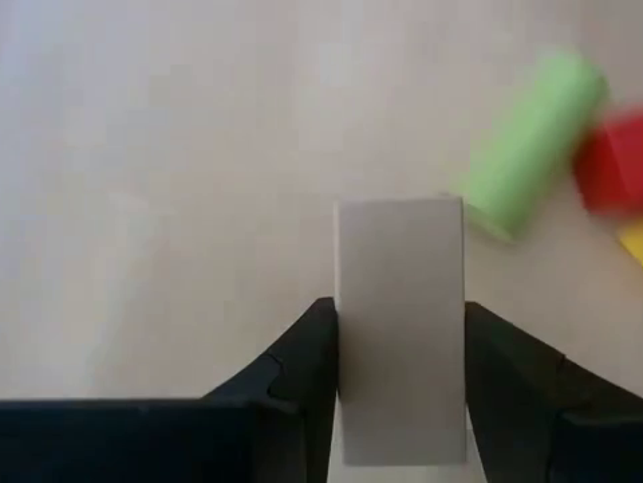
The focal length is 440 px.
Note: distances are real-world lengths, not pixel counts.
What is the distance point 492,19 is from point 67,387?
0.235 meters

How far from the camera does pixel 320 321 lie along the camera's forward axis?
0.298ft

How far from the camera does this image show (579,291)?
165mm

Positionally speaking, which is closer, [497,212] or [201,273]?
[497,212]

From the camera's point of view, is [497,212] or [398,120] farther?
[398,120]

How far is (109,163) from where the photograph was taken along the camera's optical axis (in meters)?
0.190

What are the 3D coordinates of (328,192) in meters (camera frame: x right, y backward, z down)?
(0.003, -0.178, -0.020)

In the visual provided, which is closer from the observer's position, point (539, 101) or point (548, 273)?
point (539, 101)

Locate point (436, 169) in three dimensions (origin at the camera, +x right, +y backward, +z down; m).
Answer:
(0.046, -0.173, -0.029)

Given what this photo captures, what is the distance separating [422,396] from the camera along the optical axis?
92 mm

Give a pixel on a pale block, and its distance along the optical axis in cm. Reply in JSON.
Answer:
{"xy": [398, 322], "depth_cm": 9.3}

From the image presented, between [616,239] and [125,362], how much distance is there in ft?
0.681

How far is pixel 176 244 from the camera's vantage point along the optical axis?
0.185m

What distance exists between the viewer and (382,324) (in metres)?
0.093

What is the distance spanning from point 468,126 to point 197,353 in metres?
0.145

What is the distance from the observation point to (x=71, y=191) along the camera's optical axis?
0.191m

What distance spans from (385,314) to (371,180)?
0.093m

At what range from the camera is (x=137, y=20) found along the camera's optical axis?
190 mm
